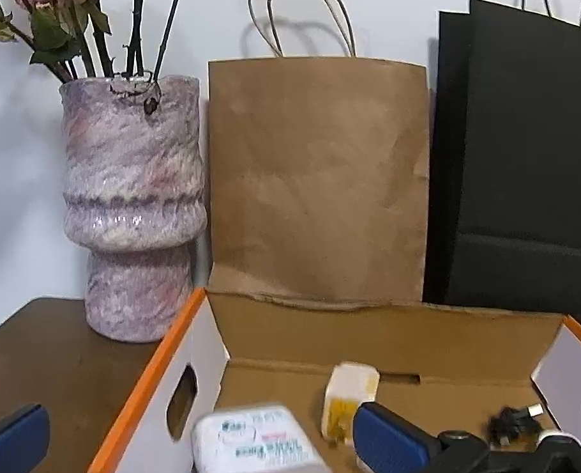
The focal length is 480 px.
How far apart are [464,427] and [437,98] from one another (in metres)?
0.296

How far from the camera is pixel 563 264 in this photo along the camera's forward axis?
384mm

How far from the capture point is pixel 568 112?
35.5 cm

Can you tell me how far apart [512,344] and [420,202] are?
0.489 feet

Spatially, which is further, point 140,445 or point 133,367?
point 133,367

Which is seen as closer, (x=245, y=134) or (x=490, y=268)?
(x=490, y=268)

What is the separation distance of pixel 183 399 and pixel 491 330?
0.259 meters

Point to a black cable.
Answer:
(511,426)

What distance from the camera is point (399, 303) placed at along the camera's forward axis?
0.375 m

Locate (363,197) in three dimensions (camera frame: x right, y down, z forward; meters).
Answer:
(0.065, -0.035, 0.419)

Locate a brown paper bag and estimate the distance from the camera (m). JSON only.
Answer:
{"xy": [316, 181], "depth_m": 0.422}

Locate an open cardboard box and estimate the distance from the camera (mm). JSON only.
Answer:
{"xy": [389, 313], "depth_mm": 377}

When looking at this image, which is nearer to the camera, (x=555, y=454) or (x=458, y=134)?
(x=555, y=454)

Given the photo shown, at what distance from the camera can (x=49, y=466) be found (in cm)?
24.8

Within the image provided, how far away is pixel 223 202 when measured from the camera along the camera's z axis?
0.447 meters

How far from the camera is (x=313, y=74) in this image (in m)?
0.411

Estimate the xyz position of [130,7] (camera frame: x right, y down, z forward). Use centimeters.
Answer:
(-15.6, -24.6, 44.2)

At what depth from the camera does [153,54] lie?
1.494 ft

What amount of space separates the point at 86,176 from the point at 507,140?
1.147ft

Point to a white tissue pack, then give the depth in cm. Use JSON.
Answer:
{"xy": [255, 456], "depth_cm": 22.5}

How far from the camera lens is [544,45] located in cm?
34.5
